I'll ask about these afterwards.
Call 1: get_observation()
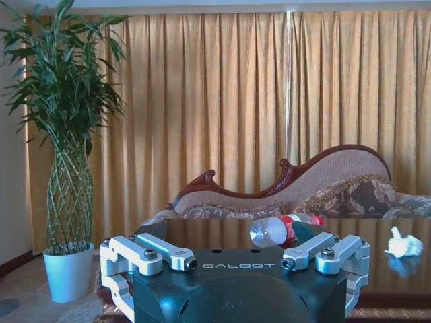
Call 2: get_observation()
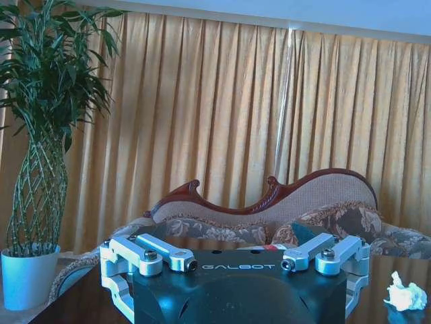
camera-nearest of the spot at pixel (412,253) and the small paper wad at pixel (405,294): the small paper wad at pixel (405,294)
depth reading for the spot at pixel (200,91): 2.4 meters
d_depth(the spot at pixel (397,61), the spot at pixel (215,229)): 0.8 meters
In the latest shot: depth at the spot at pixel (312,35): 2.5 meters
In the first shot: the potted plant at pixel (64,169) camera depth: 1.8 meters
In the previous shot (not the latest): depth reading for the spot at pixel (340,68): 2.5 meters
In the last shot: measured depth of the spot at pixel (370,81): 2.5 meters
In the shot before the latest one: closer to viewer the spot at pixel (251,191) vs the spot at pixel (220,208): the spot at pixel (220,208)
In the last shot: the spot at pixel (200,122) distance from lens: 2.4 meters
